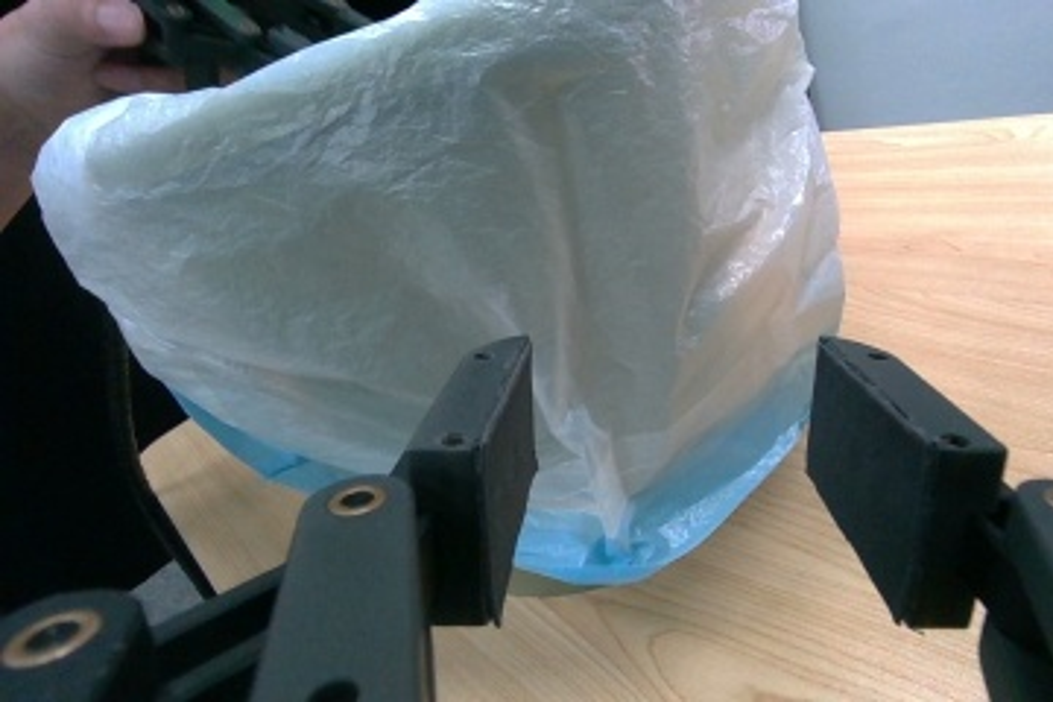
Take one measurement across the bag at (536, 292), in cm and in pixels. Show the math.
Physical size ≈ 22.6 cm
Edges: (97, 292), (840, 292)
Apparent size = 840 - 97 = 743 px
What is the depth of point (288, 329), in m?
0.162
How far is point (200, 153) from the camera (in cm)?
12.9
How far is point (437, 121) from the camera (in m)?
0.126
